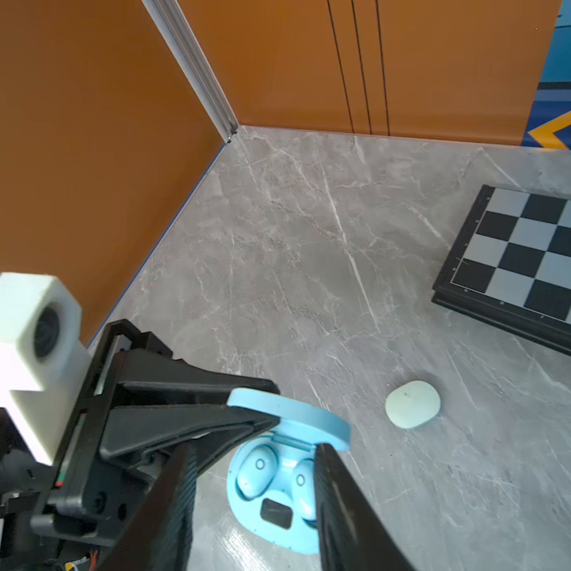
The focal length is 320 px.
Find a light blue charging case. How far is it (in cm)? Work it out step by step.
Pixel: (307, 427)
Opposite edges: (256, 534), (295, 400)
Size in pixels = sqrt((295 - 256)^2 + (534 - 400)^2) = 140 px
Real size: about 6.2 cm
Distance = focal length * real size / size in pixels = 320 * 6.2 / 140 = 14.2 cm
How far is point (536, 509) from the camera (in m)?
0.302
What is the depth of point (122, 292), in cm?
74.7
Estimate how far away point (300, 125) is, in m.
0.722
